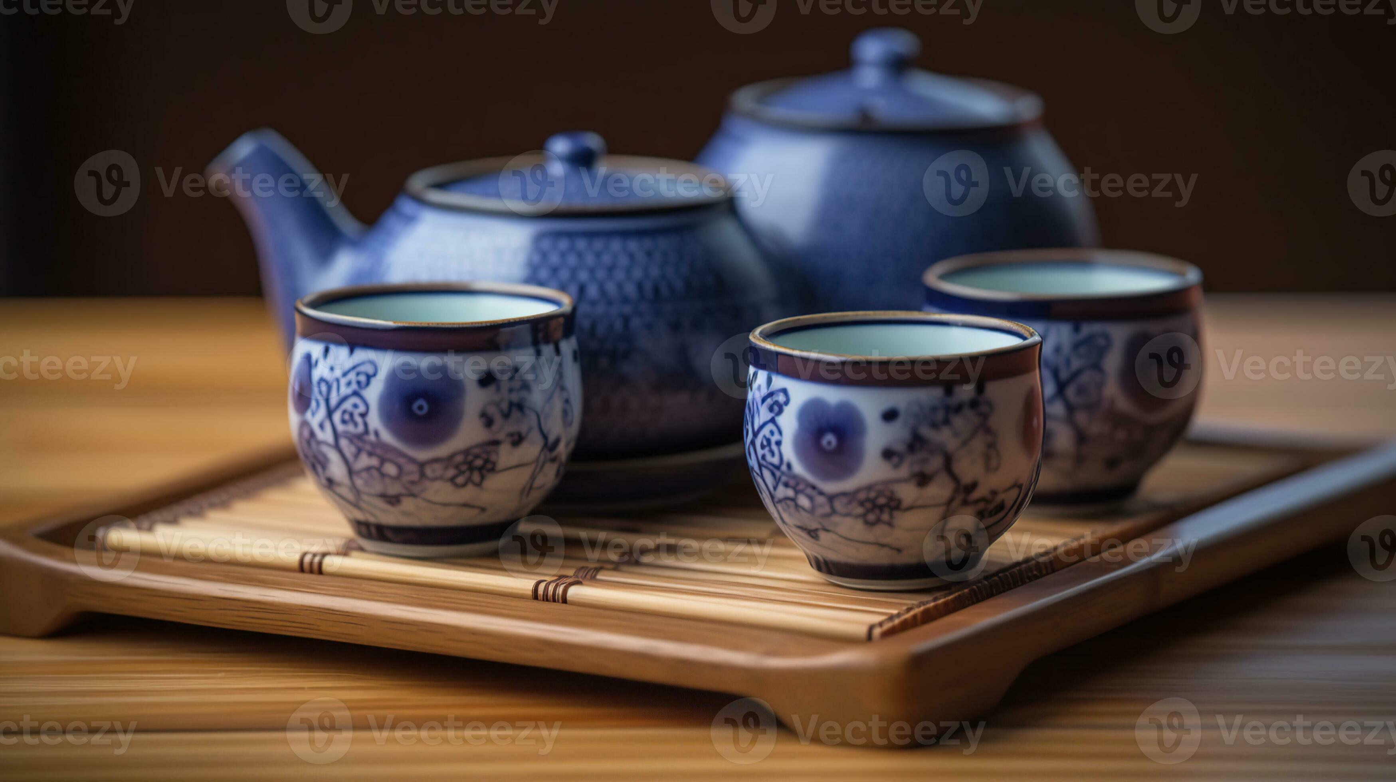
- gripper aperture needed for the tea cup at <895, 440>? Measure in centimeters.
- 7.4 cm.
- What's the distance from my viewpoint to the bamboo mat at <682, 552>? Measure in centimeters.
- 68.0 cm.
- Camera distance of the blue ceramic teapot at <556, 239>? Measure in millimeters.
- 705 mm.
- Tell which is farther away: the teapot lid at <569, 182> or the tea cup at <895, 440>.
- The teapot lid.
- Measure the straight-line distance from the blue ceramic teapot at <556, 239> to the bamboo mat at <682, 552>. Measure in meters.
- 0.098 m.
